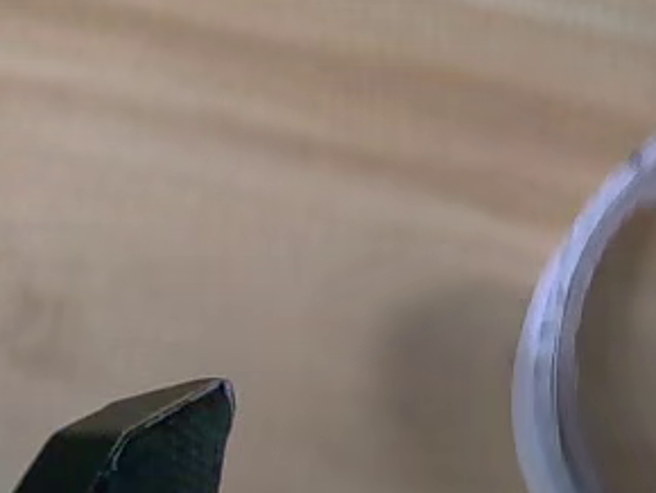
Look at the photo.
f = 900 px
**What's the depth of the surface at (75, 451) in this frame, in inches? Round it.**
Roughly 3 inches.

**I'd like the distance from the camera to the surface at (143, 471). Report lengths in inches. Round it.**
Roughly 3 inches.

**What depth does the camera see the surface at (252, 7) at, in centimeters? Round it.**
Roughly 16 centimeters.

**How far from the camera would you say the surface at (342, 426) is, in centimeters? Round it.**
Roughly 14 centimeters.

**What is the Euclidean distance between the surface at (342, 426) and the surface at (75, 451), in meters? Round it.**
Roughly 0.07 meters.

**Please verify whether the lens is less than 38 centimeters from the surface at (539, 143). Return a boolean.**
True

